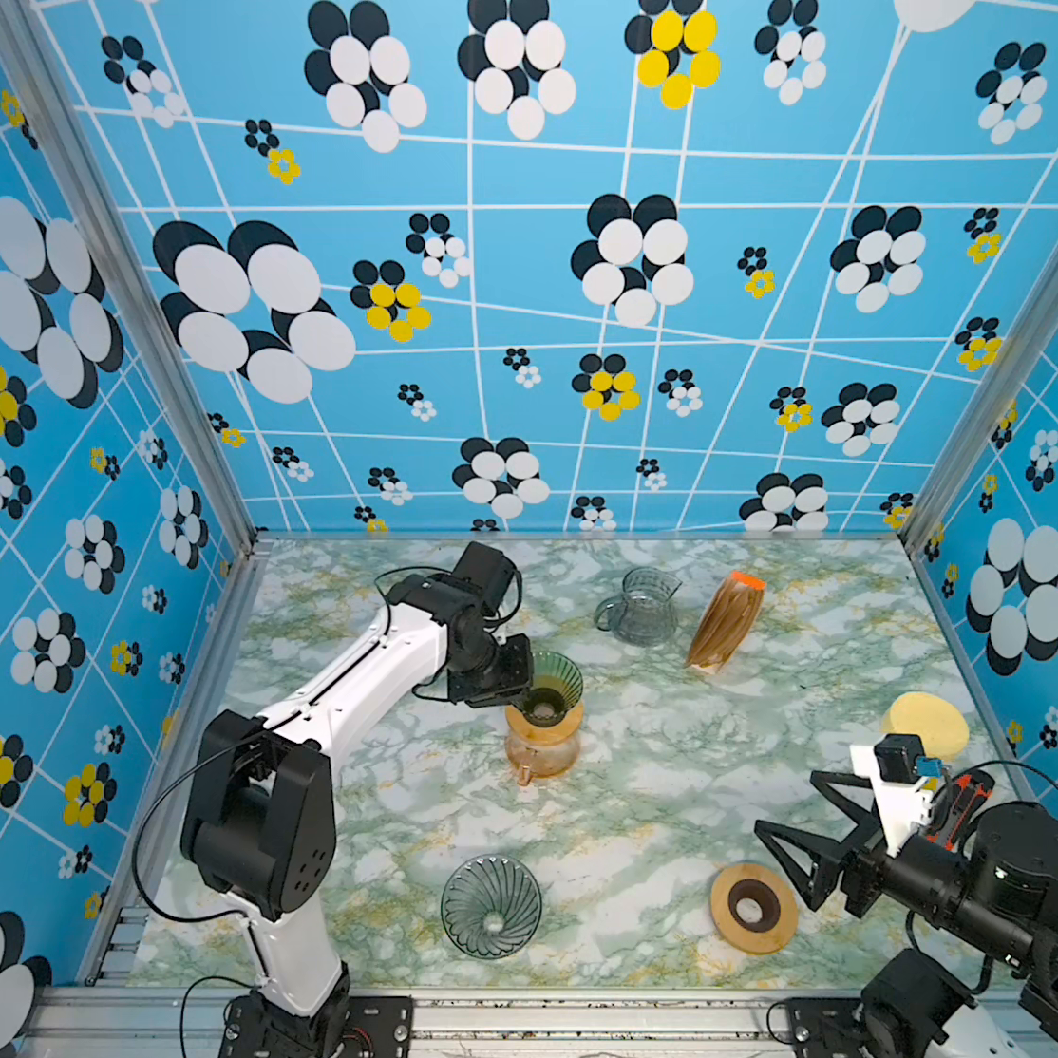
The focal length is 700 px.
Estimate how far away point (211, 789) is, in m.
0.484
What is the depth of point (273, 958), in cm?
56.7
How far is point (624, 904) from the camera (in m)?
0.845
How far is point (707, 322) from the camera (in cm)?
97.5
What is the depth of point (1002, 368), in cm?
98.9
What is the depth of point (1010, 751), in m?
1.016
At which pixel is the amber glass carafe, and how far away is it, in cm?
(529, 761), 95.8 cm
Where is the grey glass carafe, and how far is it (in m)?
(644, 613), 1.035 m
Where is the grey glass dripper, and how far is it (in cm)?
(490, 906), 82.1 cm
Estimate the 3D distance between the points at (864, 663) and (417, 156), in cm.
91.9
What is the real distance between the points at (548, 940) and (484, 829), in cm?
15.6
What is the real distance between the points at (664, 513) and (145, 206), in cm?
87.0
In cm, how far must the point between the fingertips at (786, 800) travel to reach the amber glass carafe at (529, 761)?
39.2
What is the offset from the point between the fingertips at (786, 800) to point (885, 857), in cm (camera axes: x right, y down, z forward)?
4.8, 2.1, -8.8
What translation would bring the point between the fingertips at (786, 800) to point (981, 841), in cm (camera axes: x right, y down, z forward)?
7.2, -2.1, -17.2
